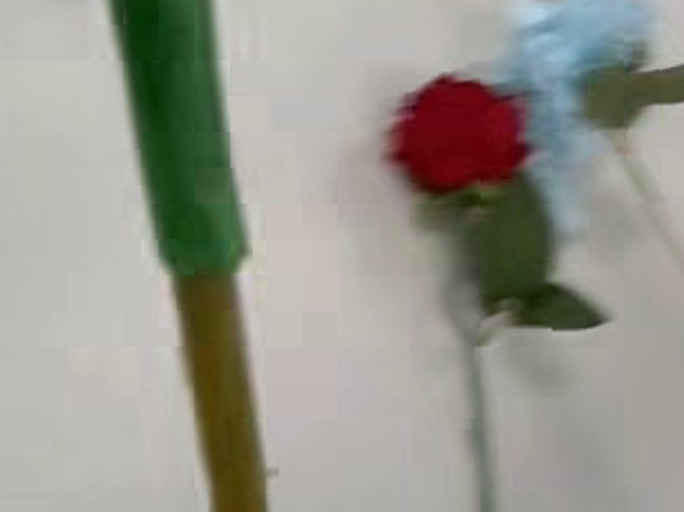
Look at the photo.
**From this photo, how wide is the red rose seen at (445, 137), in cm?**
7.3

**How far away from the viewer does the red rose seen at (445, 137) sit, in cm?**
47.1

